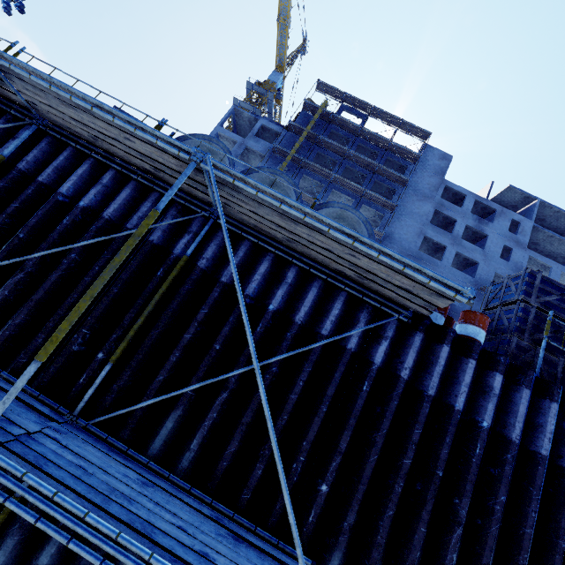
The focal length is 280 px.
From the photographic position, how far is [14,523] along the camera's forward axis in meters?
3.87

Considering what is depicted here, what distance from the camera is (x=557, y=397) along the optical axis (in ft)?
15.9

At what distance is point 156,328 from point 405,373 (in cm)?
423

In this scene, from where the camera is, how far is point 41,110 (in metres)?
5.20

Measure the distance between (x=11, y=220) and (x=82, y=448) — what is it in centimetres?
427

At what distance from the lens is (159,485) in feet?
12.2

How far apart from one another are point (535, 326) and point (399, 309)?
374 cm

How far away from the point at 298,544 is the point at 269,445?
175 centimetres

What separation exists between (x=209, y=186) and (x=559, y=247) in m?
47.8

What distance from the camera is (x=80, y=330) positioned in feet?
15.0

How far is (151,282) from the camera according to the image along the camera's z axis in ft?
16.0

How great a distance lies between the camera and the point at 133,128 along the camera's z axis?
3.83 meters

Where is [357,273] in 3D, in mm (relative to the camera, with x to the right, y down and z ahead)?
(1234, -152, 4617)

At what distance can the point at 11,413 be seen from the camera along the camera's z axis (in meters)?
3.46

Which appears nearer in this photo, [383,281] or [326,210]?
[383,281]

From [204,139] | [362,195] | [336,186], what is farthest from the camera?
[336,186]

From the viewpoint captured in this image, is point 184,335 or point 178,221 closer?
point 184,335

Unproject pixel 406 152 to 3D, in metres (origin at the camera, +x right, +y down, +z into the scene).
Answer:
(15.27, -16.03, 34.78)

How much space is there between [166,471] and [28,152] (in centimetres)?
647

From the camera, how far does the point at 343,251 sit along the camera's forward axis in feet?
13.9

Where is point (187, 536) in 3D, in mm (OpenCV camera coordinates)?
(-1043, 2790, 3105)

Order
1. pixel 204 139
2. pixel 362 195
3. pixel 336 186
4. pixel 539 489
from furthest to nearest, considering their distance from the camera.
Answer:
pixel 336 186 > pixel 362 195 > pixel 204 139 > pixel 539 489

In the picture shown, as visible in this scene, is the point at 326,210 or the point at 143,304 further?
the point at 326,210
